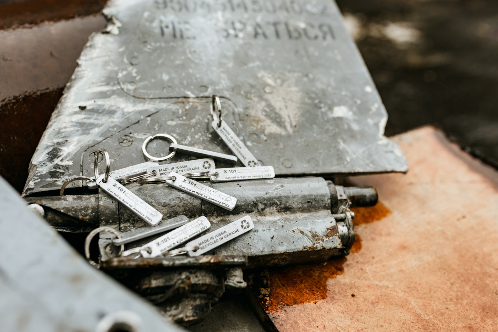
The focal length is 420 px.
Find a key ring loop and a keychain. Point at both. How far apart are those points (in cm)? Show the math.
Key ring loop: pixel (93, 234), depth: about 30.9 cm
Keychain: pixel (133, 233), depth: about 31.9 cm
Difference in the image plane: about 2.7 cm
Depth difference = 31.9 - 30.9 = 1.0 cm
Straight-line distance = sqrt(difference in the image plane^2 + depth difference^2) = sqrt(2.7^2 + 1.0^2) = 2.9 cm
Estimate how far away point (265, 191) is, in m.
0.370
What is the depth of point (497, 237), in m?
0.452
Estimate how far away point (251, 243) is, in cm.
34.2
